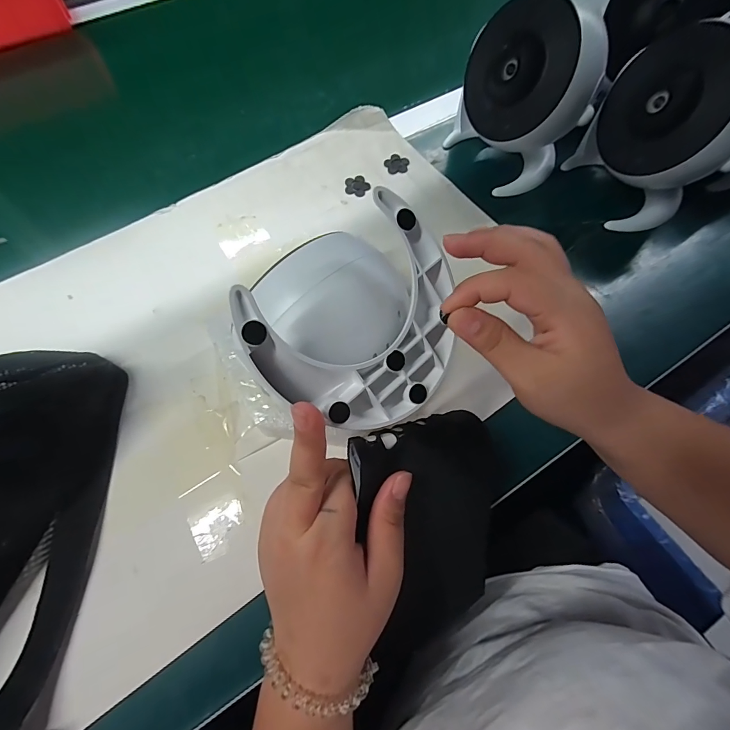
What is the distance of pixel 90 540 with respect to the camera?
255 mm

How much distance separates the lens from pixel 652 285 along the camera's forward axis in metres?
0.343

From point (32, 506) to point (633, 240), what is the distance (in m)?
0.544

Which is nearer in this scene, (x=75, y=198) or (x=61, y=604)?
(x=61, y=604)

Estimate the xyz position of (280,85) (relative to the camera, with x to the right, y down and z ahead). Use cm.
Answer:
(-9.8, -32.5, 43.9)

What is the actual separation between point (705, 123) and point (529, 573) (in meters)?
0.403

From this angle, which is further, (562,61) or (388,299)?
(562,61)

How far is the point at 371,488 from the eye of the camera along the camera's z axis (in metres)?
0.203

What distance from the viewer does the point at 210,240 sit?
36.2cm

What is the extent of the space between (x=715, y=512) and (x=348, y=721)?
10.07 inches

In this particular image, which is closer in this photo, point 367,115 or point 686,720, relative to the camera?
point 686,720

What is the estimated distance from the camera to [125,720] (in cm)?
21.6

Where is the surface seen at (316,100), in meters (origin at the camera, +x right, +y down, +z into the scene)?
(-0.057, -0.310, 0.443)

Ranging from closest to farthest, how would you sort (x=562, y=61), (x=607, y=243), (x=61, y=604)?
(x=61, y=604) → (x=562, y=61) → (x=607, y=243)

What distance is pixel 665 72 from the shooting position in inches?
11.71

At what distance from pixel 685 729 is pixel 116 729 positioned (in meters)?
0.290

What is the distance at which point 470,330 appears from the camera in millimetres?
199

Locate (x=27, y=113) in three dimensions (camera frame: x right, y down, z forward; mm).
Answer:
(-532, -397, 595)

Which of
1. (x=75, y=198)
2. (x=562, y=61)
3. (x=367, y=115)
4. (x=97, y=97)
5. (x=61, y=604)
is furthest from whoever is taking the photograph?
(x=75, y=198)

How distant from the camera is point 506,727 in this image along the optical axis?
0.193 metres

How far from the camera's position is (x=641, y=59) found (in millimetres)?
311

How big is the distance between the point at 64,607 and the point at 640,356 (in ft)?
1.506

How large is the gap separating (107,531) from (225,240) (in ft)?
0.849
